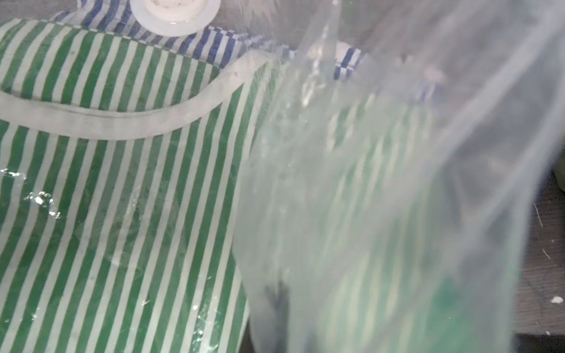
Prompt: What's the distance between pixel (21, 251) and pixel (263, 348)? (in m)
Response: 0.15 meters

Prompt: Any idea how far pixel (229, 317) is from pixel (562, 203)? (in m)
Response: 0.27 meters

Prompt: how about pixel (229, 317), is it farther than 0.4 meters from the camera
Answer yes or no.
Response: no

